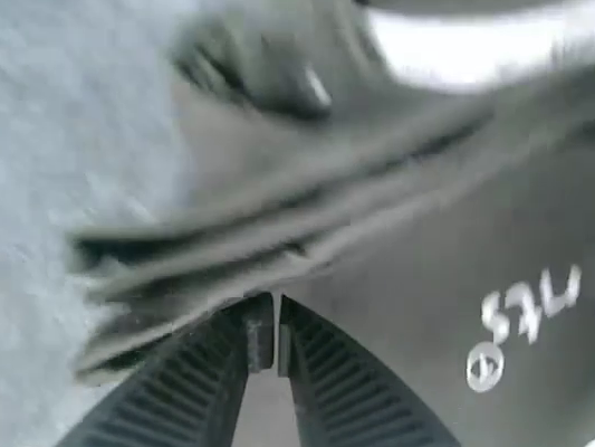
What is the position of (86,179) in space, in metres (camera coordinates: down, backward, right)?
(-0.013, -0.145, -0.060)

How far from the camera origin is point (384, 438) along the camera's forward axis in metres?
0.08

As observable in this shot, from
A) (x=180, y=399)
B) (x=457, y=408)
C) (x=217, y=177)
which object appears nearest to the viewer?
(x=180, y=399)

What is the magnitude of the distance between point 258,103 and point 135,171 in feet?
0.14

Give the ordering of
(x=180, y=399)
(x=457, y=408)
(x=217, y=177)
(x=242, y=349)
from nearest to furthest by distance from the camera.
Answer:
(x=180, y=399)
(x=242, y=349)
(x=217, y=177)
(x=457, y=408)

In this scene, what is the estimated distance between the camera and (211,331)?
0.379 feet

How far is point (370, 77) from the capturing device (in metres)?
0.13

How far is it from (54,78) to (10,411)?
124 mm

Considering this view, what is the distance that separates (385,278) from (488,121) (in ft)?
0.17

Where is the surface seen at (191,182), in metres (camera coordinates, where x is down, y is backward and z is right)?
(-0.011, -0.142, -0.030)

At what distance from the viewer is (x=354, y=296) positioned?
147mm

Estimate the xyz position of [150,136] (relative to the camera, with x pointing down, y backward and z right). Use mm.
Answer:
(-24, -139, -40)

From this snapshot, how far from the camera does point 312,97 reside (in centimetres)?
12.8

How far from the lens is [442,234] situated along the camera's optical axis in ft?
0.46

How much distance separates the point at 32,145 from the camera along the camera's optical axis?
14.1 cm

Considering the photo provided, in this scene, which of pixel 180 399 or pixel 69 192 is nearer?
pixel 180 399

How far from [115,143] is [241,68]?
4.1cm

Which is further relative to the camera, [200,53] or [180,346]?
[200,53]

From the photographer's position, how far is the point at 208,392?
9.6 centimetres

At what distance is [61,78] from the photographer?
0.13m

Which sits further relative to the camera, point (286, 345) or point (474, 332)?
point (474, 332)

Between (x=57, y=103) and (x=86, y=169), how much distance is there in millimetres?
19

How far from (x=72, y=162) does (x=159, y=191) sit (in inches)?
0.98
